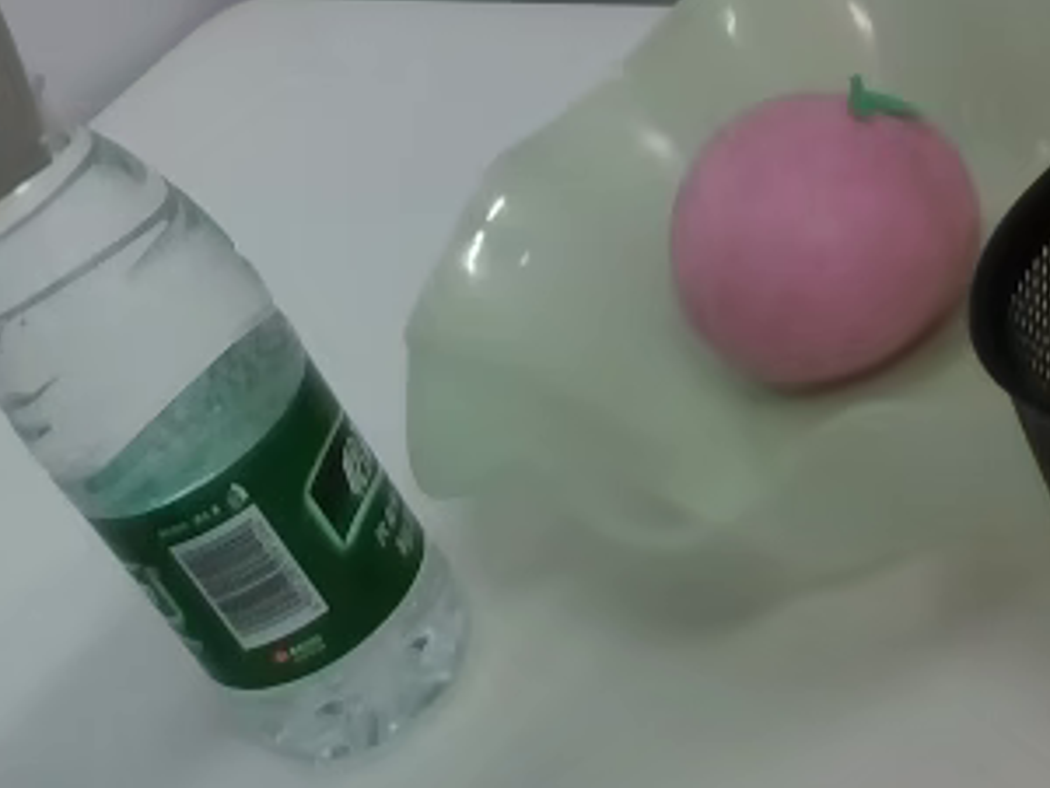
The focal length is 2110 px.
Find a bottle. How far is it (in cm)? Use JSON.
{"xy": [141, 362], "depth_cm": 41.8}
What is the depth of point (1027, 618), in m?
0.400
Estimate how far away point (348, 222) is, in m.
0.681
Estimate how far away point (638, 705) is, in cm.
43.9
